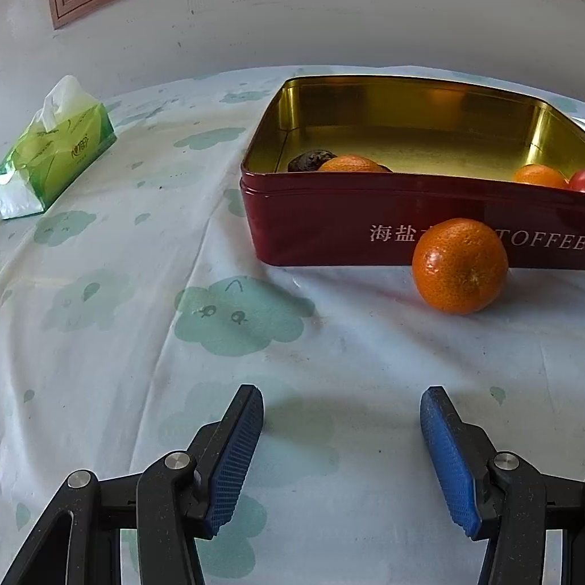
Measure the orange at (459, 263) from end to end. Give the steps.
True size ≈ 3.9 cm
Edge pixels: (448, 312), (471, 219)
Size in the image = √((471 − 448)² + (312 − 219)²) = 96 px
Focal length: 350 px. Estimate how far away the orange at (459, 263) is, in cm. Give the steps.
Depth = focal length × true size ÷ size in the image = 350 × 3.9 ÷ 96 = 14.2 cm
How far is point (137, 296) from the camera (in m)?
0.161
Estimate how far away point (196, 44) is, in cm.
50.4
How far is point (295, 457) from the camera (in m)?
0.113
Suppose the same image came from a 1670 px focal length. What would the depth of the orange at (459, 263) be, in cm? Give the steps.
Depth = focal length × true size ÷ size in the image = 1670 × 3.9 ÷ 96 = 67.8 cm
